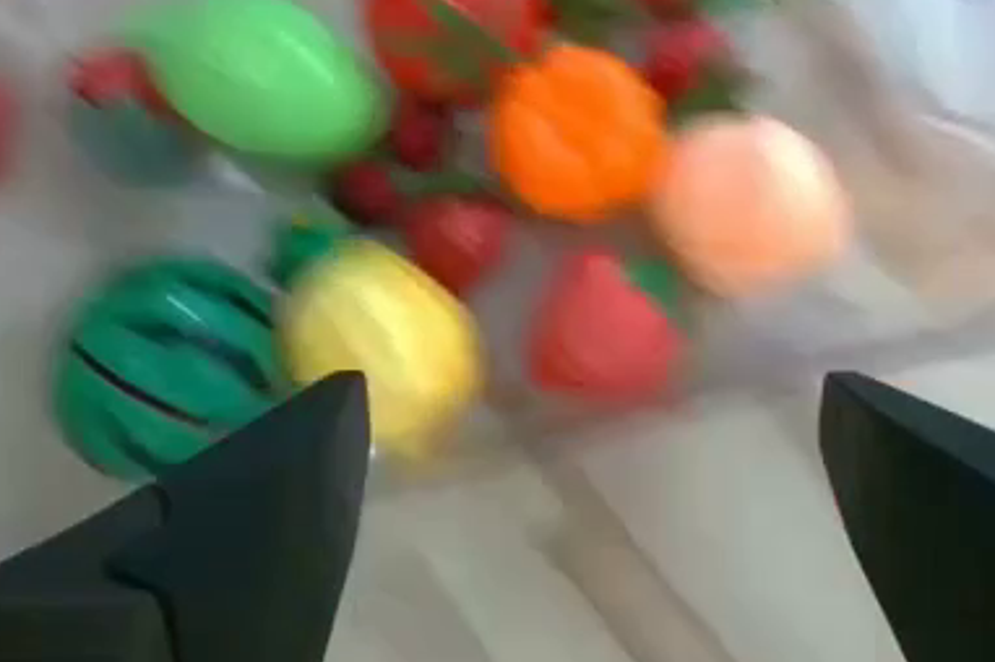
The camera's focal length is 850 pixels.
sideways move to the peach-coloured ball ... right 4.8 centimetres
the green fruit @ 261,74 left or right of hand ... left
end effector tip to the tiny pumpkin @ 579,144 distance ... 14.7 centimetres
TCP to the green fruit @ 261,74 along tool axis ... 15.2 centimetres
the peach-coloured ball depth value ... 23.6 centimetres
